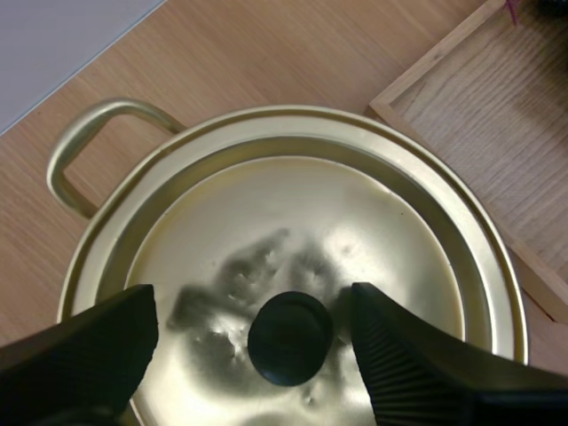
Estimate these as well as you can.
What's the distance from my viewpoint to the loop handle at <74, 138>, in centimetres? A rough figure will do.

12 centimetres.

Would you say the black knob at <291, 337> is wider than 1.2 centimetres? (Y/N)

Y.

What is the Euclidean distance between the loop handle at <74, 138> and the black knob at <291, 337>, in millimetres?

101 millimetres.

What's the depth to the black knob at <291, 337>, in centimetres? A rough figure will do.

10 centimetres.

